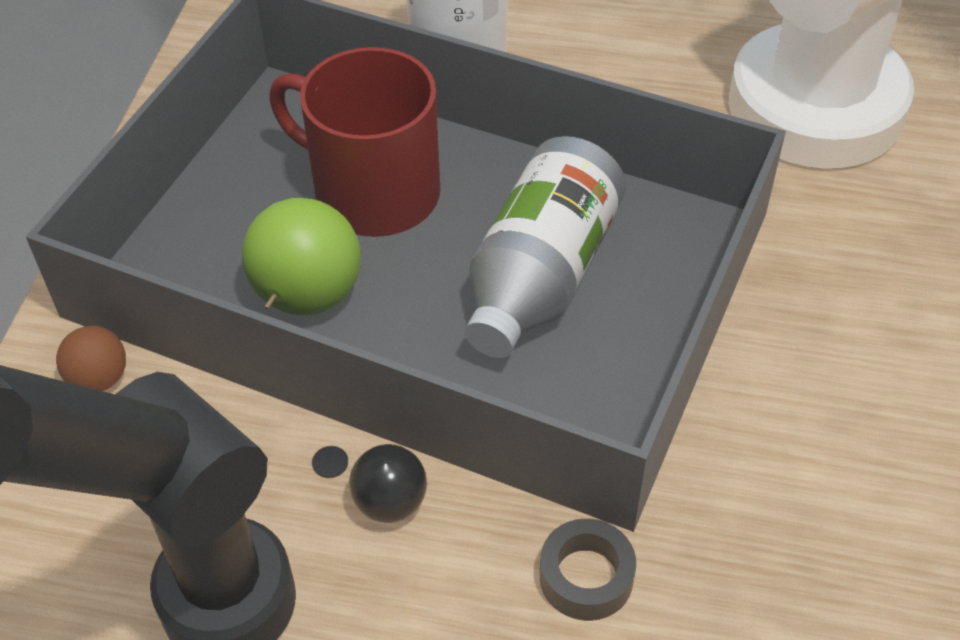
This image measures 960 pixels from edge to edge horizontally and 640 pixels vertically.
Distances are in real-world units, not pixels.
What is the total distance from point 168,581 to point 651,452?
10.04 inches

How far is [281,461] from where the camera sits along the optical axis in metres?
0.744

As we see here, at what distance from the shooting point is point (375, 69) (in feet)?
2.759

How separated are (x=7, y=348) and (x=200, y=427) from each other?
29.5cm

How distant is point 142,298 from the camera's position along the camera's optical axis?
749mm

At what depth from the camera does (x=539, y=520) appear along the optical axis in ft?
2.358

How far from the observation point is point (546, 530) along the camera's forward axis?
28.14 inches

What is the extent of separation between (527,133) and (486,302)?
0.595ft

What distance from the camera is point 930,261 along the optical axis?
83.3cm

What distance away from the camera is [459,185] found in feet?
2.872

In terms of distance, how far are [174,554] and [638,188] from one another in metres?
0.414

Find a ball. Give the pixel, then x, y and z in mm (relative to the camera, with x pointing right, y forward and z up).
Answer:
(388, 483), at (-49, 688, -87)

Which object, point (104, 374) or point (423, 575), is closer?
point (423, 575)

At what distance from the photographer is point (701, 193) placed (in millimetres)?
865

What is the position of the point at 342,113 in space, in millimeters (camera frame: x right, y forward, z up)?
(-91, 861, 137)

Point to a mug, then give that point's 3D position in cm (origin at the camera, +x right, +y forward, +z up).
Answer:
(369, 166), at (-6.8, 79.7, 9.4)

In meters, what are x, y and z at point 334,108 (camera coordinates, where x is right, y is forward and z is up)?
(-0.096, 0.853, 0.139)

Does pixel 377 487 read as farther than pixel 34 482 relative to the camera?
Yes

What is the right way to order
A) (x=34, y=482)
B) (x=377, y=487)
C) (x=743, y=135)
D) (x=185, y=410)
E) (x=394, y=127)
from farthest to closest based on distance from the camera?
(x=394, y=127), (x=743, y=135), (x=377, y=487), (x=185, y=410), (x=34, y=482)
